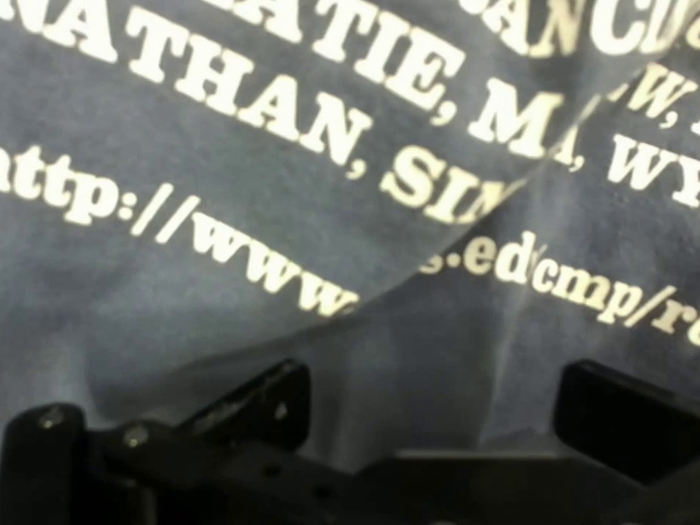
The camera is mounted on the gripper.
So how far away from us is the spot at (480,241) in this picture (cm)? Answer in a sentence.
In this image, the depth of the spot at (480,241) is roughly 14.0 centimeters.
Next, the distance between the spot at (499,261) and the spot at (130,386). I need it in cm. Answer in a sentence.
The real-world distance between the spot at (499,261) and the spot at (130,386) is approximately 9.9 centimeters.
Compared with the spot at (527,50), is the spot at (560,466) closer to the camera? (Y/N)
Y.
